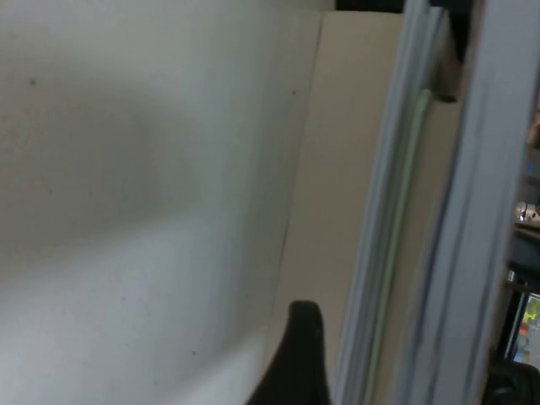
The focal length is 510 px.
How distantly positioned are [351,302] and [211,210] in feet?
0.25

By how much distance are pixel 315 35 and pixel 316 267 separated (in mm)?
99

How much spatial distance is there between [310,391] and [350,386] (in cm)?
14.9

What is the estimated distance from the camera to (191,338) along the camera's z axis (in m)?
0.17

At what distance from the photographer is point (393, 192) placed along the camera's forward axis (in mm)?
199

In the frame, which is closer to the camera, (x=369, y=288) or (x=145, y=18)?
(x=145, y=18)

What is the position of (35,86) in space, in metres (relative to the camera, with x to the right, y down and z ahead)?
(-0.044, -0.023, 0.097)

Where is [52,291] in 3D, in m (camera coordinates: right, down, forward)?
(-0.045, 0.017, 0.108)

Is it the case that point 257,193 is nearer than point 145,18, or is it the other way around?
point 145,18

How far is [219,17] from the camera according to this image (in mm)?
151

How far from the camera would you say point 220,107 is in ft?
0.52

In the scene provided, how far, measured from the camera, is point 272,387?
0.252 ft

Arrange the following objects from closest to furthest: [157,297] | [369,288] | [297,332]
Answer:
[297,332], [157,297], [369,288]

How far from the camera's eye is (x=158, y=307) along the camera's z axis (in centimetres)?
14.4

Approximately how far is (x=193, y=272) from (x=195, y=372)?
0.04 meters

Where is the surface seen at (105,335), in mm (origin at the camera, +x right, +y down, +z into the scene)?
(-39, 31, 126)

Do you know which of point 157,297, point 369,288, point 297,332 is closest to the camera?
point 297,332

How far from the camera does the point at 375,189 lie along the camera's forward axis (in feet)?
0.64

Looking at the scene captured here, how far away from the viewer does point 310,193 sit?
0.730 feet

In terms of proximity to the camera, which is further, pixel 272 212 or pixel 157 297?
pixel 272 212

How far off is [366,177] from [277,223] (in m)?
0.04

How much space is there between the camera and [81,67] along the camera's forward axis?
4.21 inches

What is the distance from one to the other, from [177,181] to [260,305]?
0.291 feet
